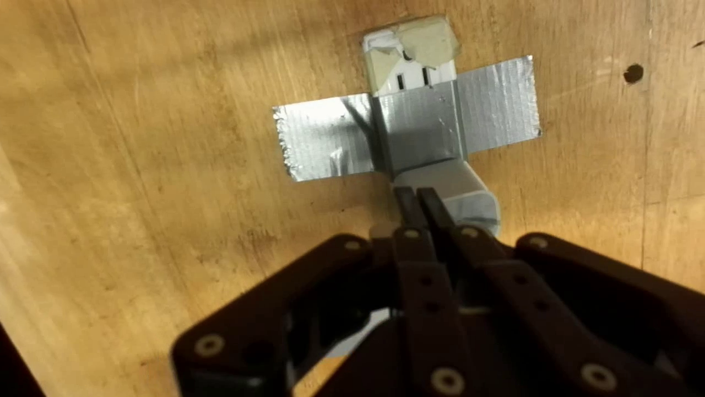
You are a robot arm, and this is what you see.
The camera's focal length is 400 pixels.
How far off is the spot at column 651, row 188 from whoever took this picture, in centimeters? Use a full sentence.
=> The spot at column 651, row 188 has a depth from the camera of 25.6 cm.
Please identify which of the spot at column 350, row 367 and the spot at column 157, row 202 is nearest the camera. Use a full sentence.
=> In this photo, of the spot at column 350, row 367 and the spot at column 157, row 202, the one closer to the camera is the spot at column 350, row 367.
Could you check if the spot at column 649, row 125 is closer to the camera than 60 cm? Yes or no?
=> Yes
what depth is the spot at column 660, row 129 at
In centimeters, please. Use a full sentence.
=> The depth of the spot at column 660, row 129 is 24.2 cm.
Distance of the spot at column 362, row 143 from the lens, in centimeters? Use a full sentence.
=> Looking through the camera, the spot at column 362, row 143 is about 24.8 cm away.
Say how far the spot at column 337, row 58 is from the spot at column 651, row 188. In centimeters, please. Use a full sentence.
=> The segment joining the spot at column 337, row 58 and the spot at column 651, row 188 has a length of 21.3 cm.
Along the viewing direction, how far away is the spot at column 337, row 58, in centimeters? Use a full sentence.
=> In camera coordinates, the spot at column 337, row 58 has a depth of 23.2 cm.
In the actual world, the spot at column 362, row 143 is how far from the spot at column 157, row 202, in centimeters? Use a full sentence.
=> The straight-line distance between the spot at column 362, row 143 and the spot at column 157, row 202 is 14.1 cm.
